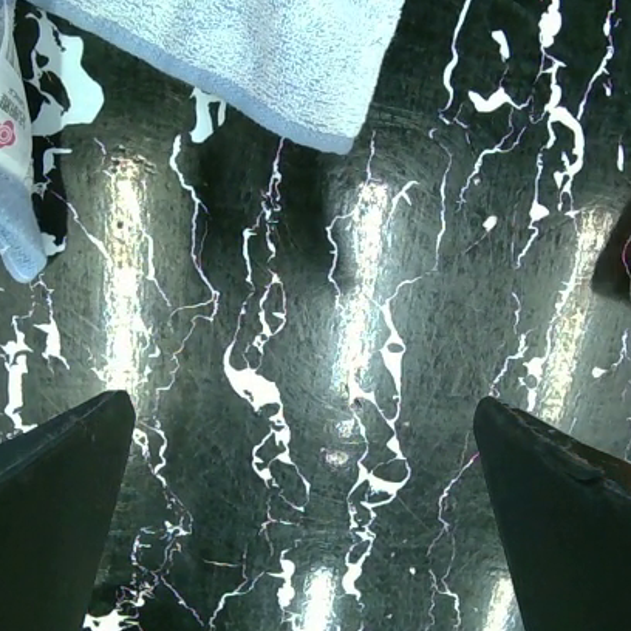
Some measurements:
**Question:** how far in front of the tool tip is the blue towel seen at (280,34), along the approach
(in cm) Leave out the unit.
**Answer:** 12

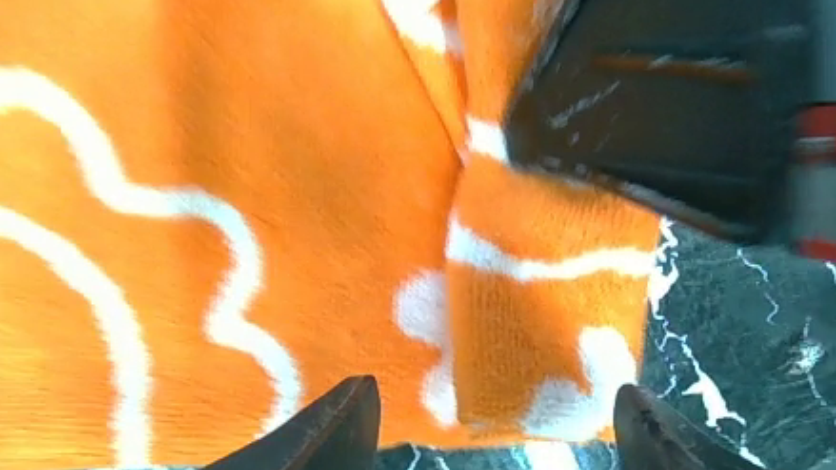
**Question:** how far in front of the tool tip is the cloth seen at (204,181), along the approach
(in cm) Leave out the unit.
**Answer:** 5

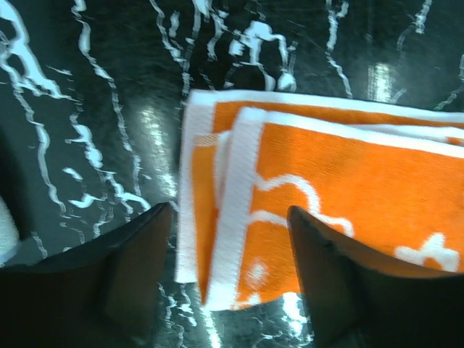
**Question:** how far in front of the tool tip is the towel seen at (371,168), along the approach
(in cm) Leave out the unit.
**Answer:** 3

